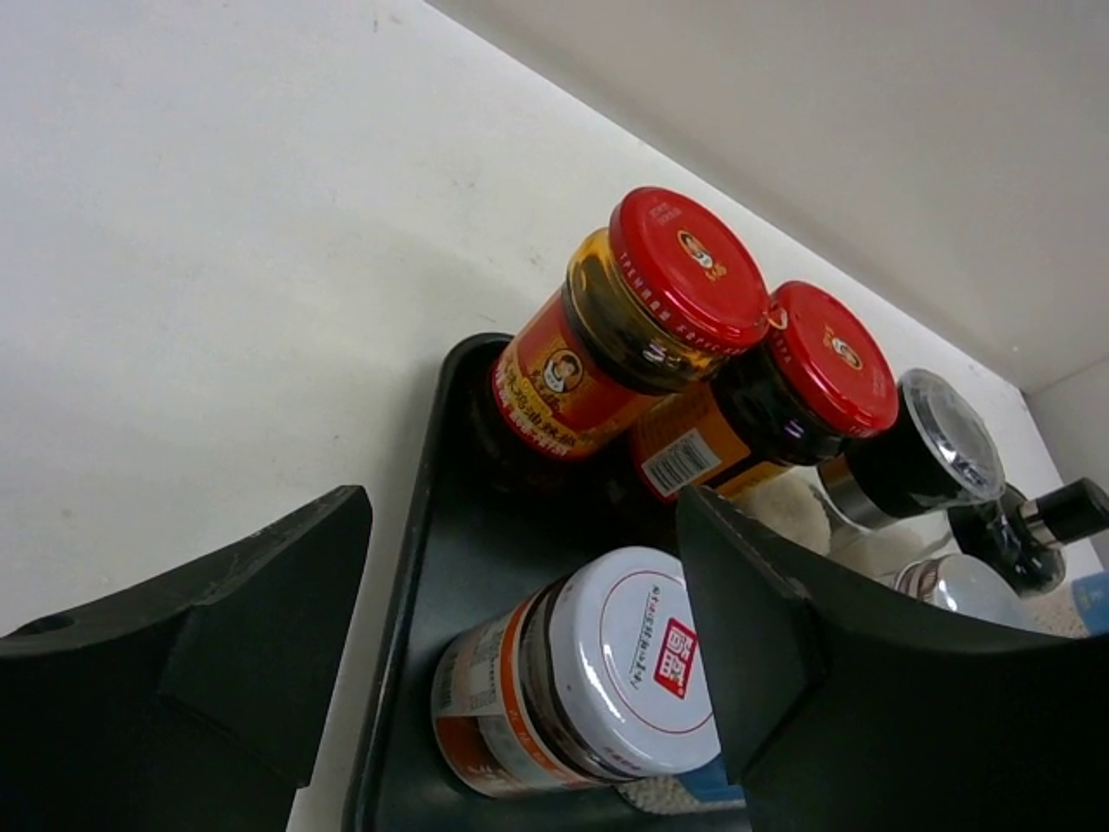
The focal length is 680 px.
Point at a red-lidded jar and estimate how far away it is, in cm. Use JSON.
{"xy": [664, 295], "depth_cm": 20.5}
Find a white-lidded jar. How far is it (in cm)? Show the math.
Position in the image: (579, 692)
Opposite edges: (547, 588), (586, 786)
Size in the image = √((586 - 547)² + (786 - 588)²) = 202 px
Actual size ≈ 5.5 cm
Distance = focal length × actual size / size in the image = 680 × 5.5 / 202 = 18.5 cm
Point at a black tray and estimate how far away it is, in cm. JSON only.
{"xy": [482, 546], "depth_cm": 28.6}
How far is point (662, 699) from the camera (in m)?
0.180
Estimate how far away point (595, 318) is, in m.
0.225
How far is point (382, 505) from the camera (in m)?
0.271
